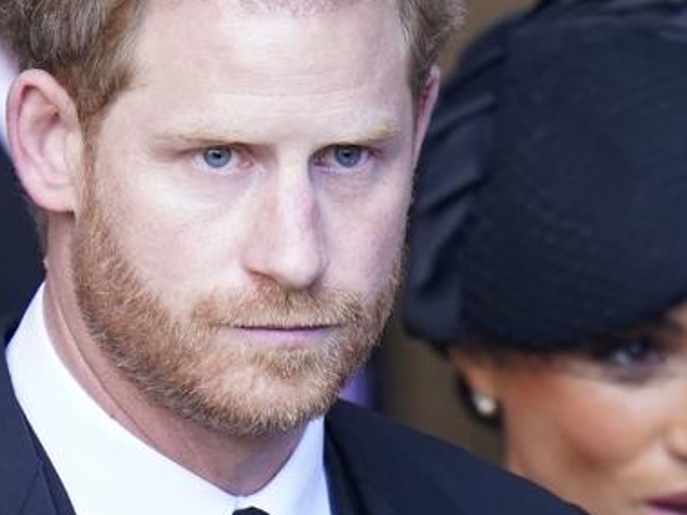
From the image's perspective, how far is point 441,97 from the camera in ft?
24.8

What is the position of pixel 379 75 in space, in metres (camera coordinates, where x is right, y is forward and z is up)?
(0.03, 5.04, 0.17)

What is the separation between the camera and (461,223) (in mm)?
7230

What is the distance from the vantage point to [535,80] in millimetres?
7229

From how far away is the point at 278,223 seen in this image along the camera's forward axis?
4848mm

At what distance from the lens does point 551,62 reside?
7.24 metres

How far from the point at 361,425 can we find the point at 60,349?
2.40 ft

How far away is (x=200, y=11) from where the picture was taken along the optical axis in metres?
4.89

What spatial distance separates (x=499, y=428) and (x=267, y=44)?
107 inches

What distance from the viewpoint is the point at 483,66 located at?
7.42m

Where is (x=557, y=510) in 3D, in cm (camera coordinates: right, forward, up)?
(24, 595, -28)

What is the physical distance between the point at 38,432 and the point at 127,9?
0.48 metres

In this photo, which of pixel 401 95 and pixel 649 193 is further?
pixel 649 193

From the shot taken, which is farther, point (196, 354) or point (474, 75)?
point (474, 75)

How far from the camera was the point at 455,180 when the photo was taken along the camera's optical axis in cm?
722

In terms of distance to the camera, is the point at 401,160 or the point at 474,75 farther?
the point at 474,75

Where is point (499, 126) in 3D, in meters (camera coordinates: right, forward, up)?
(0.21, 7.22, 0.18)

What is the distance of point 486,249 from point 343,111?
2225 mm

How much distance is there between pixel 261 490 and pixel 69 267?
32 cm

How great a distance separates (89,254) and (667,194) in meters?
2.08

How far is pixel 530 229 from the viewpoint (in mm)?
7072
